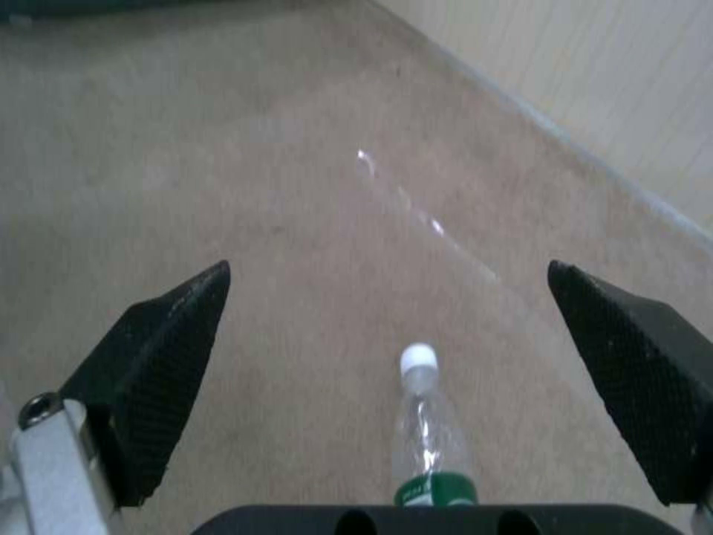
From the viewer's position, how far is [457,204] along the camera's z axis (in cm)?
48.6

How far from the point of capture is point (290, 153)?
45.8 centimetres

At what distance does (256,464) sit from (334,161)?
0.304m

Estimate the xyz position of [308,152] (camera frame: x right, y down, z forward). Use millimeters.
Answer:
(-62, -111, 468)

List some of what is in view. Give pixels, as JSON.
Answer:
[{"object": "clear green-labelled bottle", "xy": [431, 417]}]

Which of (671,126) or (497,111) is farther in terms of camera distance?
(497,111)

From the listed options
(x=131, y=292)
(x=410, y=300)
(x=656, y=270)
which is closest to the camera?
(x=131, y=292)

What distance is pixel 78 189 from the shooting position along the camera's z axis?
13.77 inches

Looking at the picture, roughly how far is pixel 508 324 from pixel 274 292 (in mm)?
246

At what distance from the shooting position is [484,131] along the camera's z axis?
24.84 inches

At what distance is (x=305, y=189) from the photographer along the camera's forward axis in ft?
1.390

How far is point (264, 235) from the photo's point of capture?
1.209 feet

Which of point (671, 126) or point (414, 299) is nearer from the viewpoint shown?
point (414, 299)

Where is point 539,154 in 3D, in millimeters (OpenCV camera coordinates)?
(327, -151, 643)

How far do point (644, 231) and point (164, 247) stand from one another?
2.255 ft

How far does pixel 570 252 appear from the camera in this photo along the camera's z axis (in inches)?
19.41

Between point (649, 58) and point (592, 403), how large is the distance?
451 millimetres

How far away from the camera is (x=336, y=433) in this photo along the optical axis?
0.908 ft
